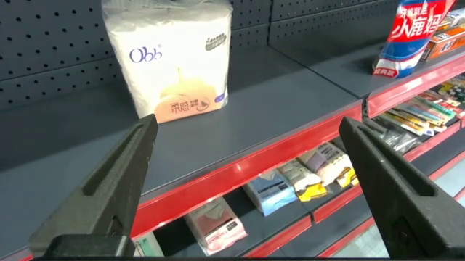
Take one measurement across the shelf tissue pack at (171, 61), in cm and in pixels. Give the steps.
Real size ≈ 15.7 cm
Edges: (118, 61), (228, 61)
Apparent size = 228 - 118 = 110 px
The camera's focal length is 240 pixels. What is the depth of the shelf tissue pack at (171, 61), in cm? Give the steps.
Distance from the camera = focal length * real size / apparent size = 240 * 15.7 / 110 = 34.3 cm
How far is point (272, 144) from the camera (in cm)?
37.4
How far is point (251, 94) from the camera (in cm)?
46.6
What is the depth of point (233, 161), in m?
0.349
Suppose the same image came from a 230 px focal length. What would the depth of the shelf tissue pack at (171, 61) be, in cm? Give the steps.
Distance from the camera = focal length * real size / apparent size = 230 * 15.7 / 110 = 32.8 cm
